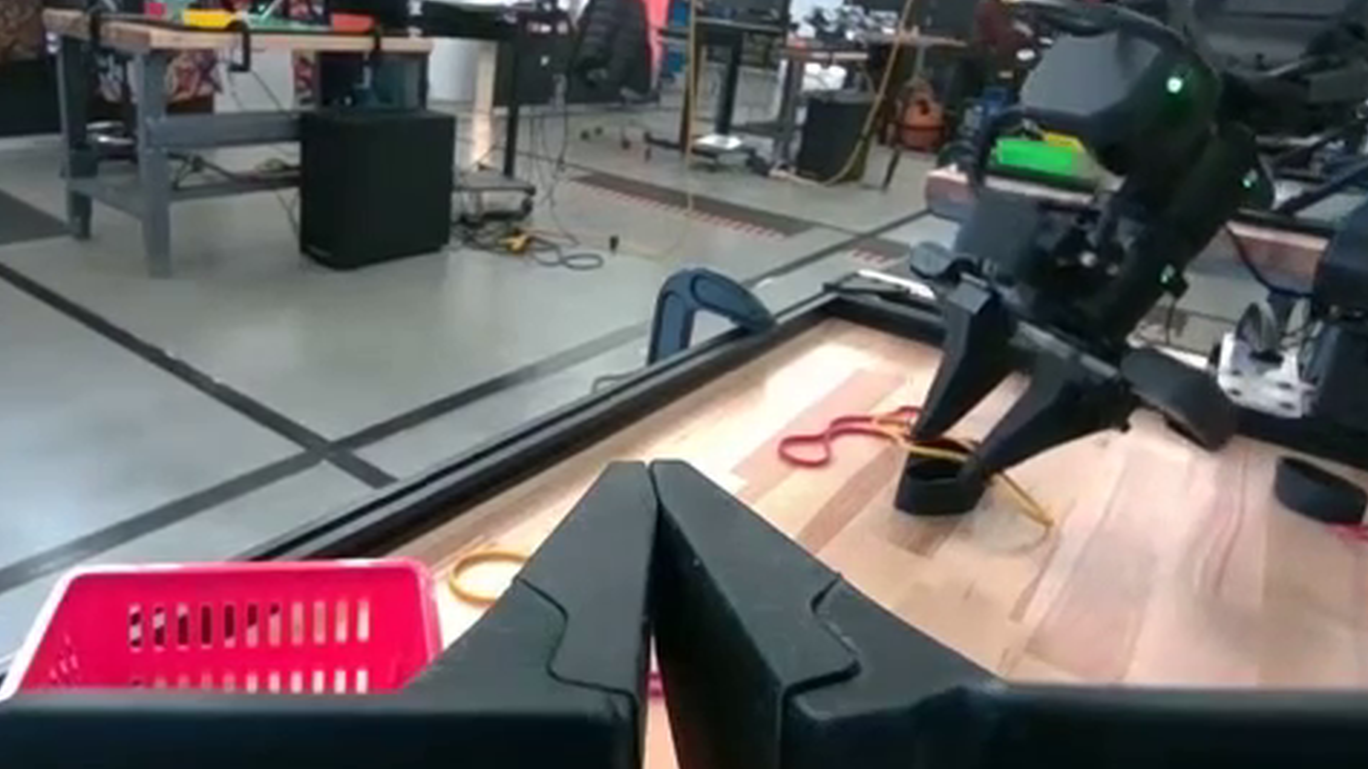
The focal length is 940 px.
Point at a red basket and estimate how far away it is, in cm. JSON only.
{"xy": [306, 626], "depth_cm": 29.5}
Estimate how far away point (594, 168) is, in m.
5.458
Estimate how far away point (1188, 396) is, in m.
0.390
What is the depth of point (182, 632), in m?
0.287
